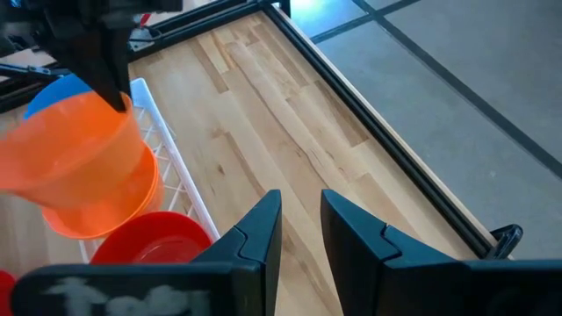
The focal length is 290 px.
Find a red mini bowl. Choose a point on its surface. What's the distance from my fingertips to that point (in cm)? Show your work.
Where the fingertips would meet: pixel (307, 205), depth ≈ 10.9 cm
Red mini bowl: pixel (162, 238), depth ≈ 29.8 cm
Forward = object depth − fingertip depth = 29.8 − 10.9 = 18.9 cm
Right of the fingertips ≈ -13.2 cm
Down from the fingertips ≈ 6.7 cm
Total distance = √(forward² + right² + down²) = √(18.9² + (-13.2)² + 6.7²) = 24.0 cm
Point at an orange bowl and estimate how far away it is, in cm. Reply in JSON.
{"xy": [89, 222], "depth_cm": 27.7}
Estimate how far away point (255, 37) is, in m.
0.687
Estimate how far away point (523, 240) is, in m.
1.206
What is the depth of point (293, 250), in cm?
44.1
